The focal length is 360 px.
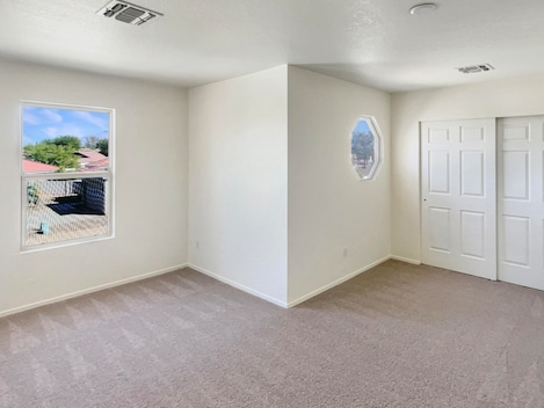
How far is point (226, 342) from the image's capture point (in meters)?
3.02

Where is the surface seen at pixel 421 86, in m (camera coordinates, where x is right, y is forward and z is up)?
(1.96, 4.77, 1.52)

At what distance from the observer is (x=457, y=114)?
15.6 feet

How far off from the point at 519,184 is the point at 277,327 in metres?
3.43

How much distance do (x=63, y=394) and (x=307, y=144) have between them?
307cm

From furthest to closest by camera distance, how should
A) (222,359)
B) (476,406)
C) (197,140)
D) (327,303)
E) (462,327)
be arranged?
(197,140), (327,303), (462,327), (222,359), (476,406)

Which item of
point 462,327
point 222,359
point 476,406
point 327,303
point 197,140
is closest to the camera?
point 476,406

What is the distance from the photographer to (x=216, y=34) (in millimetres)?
2803

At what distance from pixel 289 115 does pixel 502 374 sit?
2.88m

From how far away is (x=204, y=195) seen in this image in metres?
4.88

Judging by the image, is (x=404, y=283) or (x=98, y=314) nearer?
(x=98, y=314)

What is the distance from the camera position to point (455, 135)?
485 cm

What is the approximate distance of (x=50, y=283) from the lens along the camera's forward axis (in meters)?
3.93

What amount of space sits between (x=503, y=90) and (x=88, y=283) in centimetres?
543

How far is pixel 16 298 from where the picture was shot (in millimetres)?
3696

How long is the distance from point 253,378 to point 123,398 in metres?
0.86

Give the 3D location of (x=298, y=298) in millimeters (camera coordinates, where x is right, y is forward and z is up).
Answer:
(291, 3847, -1037)

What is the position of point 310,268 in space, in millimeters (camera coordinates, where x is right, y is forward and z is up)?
(433, 4008, -736)

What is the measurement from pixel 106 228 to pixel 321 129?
2.86 meters

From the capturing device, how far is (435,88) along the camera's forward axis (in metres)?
4.90

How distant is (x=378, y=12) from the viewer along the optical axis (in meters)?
2.37

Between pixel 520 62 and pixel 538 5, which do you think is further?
pixel 520 62

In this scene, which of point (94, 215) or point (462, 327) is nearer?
point (462, 327)
